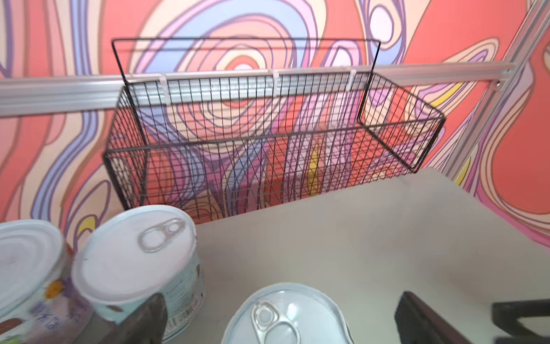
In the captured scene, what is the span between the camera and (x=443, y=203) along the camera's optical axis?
0.304 m

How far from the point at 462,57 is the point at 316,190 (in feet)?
1.366

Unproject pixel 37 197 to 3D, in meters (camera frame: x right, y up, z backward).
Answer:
(-0.358, -0.037, -0.366)

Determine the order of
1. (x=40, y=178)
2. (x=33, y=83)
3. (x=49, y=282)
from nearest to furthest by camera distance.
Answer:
(x=49, y=282) → (x=33, y=83) → (x=40, y=178)

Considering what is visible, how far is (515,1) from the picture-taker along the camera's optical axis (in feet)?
1.516

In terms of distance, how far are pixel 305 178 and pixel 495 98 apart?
0.503 m

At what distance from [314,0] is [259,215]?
0.310 m

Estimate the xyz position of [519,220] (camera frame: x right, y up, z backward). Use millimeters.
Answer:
(610, -114, -566)

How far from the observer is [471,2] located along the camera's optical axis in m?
0.436

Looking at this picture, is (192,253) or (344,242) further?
(344,242)

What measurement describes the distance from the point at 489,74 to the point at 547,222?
343 millimetres

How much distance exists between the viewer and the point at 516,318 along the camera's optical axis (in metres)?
0.169

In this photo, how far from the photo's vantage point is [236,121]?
16.26 inches

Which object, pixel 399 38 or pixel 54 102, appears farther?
pixel 399 38

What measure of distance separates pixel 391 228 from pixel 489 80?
54.7 centimetres

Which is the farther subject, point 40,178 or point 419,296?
point 40,178

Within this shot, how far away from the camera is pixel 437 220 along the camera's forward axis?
0.917 feet

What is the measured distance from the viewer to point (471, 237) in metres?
0.263

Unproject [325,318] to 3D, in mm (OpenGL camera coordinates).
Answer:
(30, -81, -137)

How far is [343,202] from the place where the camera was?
0.982ft

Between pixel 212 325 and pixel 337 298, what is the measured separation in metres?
0.107

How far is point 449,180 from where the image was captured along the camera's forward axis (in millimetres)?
341

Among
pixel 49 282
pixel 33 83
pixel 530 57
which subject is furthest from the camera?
pixel 530 57
